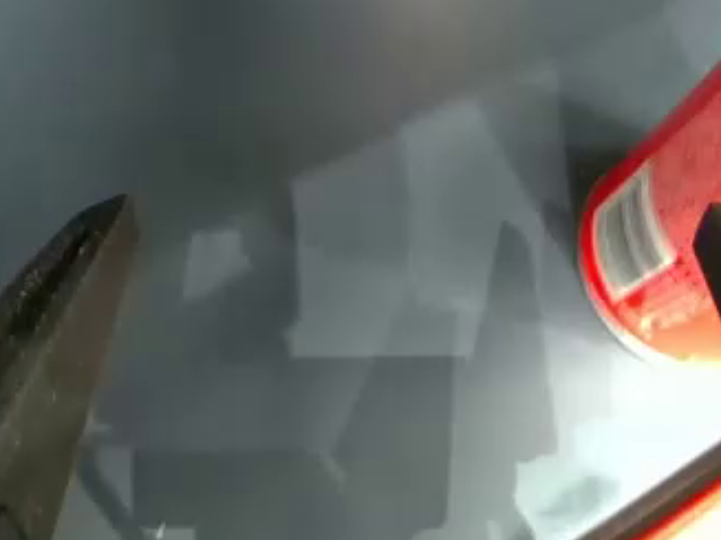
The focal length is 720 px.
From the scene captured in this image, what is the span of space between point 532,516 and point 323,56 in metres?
0.136

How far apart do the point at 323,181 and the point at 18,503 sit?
125 millimetres

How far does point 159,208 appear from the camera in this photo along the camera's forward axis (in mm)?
186

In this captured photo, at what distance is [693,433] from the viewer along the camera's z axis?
19.6cm

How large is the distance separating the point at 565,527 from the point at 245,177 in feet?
0.402

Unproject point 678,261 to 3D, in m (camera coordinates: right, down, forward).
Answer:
(0.073, -0.002, 0.164)

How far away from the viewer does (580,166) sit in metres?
0.211

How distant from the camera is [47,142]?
0.188m

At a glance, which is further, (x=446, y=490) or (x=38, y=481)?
(x=446, y=490)

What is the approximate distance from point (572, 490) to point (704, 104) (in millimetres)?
100

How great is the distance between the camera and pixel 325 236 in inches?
7.52

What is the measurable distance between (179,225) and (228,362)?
37mm

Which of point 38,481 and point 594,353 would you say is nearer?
point 38,481

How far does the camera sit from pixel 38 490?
8.9 centimetres

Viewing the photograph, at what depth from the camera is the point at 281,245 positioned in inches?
7.40

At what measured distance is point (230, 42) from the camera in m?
0.200

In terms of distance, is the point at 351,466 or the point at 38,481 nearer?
the point at 38,481

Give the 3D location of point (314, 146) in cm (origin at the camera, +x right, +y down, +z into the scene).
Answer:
(-1.2, -3.4, 19.6)

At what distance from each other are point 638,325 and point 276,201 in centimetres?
10.1

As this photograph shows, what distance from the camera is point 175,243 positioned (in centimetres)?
18.4

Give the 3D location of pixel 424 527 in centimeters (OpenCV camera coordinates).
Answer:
(1.6, 6.3, 17.8)
